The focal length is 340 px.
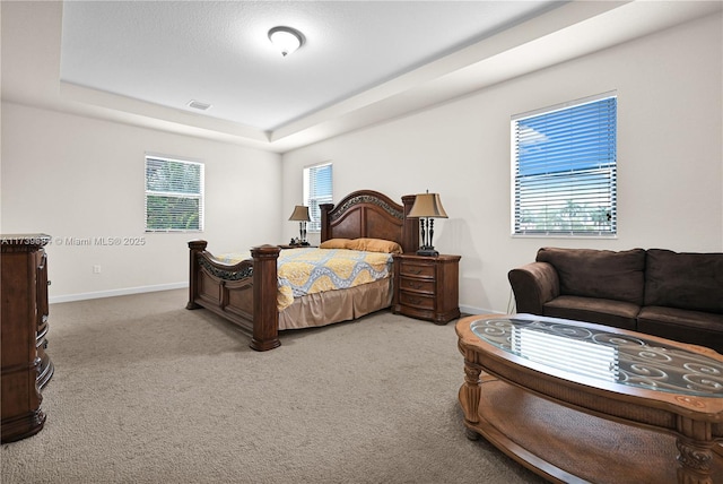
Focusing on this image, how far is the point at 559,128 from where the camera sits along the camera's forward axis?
3.39 meters

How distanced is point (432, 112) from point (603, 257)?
2649 mm

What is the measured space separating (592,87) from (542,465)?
3.28 meters

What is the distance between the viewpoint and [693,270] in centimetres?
239

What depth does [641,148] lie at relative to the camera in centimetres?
288

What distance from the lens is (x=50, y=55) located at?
124 inches

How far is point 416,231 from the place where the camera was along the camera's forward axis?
432 cm

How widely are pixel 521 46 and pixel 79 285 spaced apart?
620cm

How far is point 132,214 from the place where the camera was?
5.24 m

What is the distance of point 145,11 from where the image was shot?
9.30ft

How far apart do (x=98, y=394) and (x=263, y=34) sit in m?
3.17

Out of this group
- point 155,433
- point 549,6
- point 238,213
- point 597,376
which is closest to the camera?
point 597,376

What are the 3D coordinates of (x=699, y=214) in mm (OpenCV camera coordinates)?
(2639, -216, 2621)

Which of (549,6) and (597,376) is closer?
(597,376)

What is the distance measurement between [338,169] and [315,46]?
8.17 feet

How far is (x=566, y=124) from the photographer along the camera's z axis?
3.34 m

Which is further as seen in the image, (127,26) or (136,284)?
(136,284)

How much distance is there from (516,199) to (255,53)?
3.19 metres

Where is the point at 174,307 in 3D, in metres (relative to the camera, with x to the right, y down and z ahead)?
(-2.41, 0.84, 4.34)

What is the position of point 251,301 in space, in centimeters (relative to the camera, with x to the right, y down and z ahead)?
(-100, 54, 305)

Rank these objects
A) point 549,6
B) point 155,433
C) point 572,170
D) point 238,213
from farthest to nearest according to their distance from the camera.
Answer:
point 238,213, point 572,170, point 549,6, point 155,433

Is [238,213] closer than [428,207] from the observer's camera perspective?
No

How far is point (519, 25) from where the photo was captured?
2998mm
